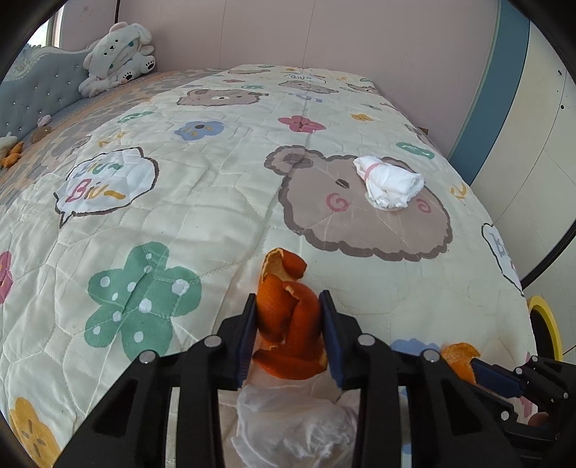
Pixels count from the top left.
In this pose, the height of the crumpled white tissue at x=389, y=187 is 0.04 m.
